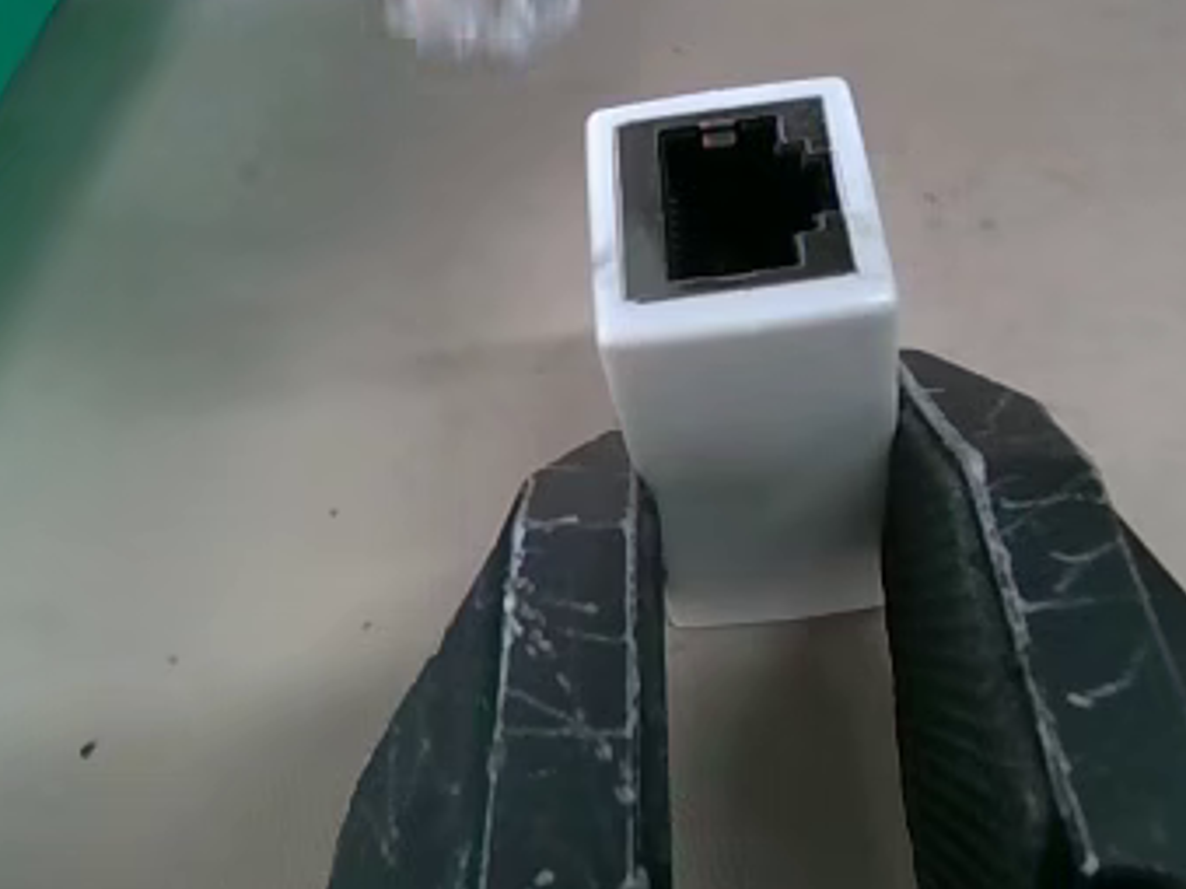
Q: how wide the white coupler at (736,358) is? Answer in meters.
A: 0.017 meters
